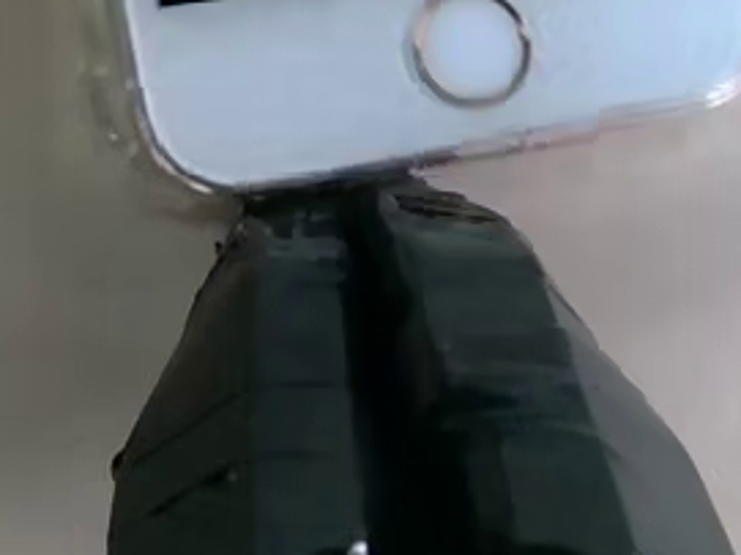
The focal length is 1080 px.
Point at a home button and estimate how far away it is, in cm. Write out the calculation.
Position in the image: (468, 50)
Endpoints: (416, 21), (524, 74)
Apparent span = √((524 − 416)² + (74 − 21)²) = 120 px
Real span ≈ 1.1 cm
Distance from the camera = focal length × real span ÷ apparent span = 1080 × 1.1 ÷ 120 = 9.9 cm
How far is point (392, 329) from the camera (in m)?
0.07
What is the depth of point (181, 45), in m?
0.09
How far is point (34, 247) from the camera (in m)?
0.10
